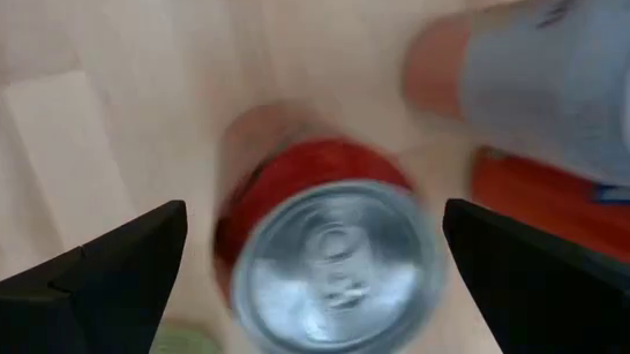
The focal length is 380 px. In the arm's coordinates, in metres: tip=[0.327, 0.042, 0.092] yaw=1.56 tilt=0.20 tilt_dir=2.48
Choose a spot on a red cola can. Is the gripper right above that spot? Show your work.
Red cola can: at (329, 260)
Spot straight below the gripper: (320, 211)
Gap right in the picture: about -0.004 m
Gap up in the picture: about -0.001 m
Picture right, in the arm's axes = (cos(yaw), sin(yaw)) = (cos(1.56), sin(1.56)) = (0.011, 1.000)
Picture up, in the arm's axes = (-sin(yaw), cos(yaw)) = (-1.000, 0.011)
Move = gap right * picture right + gap up * picture up = -0.004 * (0.011, 1.000) + (-0.001) * (-1.000, 0.011) = (0.001, -0.004) m
Target = tip + move = (0.327, 0.042) + (0.001, -0.004) = (0.328, 0.038) m
Length of the move = sqrt(0.001^2 + (-0.004)^2) = 0.004 m
Lined up (within 0.02 m)? 0.004 < 0.02, so yes
